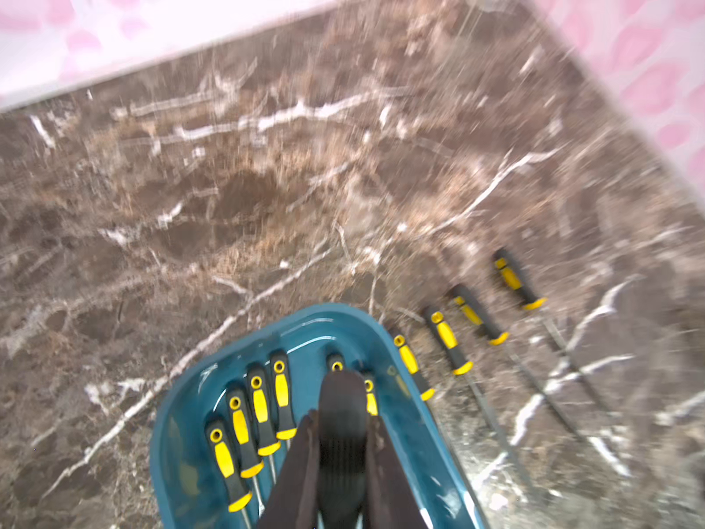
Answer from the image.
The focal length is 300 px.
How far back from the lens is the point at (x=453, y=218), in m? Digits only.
0.33

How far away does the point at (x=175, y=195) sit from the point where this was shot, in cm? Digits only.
29

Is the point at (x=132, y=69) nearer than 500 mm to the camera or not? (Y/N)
Y

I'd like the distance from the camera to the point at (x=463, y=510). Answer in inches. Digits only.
8

